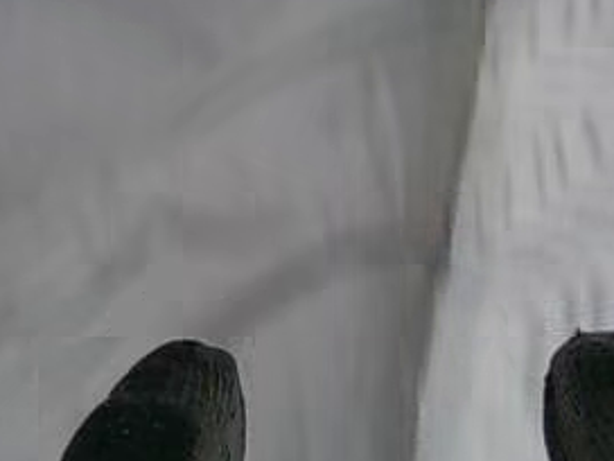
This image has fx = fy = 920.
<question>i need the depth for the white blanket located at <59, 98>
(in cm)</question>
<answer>~48 cm</answer>
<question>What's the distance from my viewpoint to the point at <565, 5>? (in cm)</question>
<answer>~44 cm</answer>
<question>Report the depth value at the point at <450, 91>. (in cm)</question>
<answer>~41 cm</answer>
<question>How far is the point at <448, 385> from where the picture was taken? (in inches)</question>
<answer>~14 in</answer>
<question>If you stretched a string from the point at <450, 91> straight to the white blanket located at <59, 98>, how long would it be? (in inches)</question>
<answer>~8 in</answer>
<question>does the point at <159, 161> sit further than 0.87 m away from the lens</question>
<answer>no</answer>
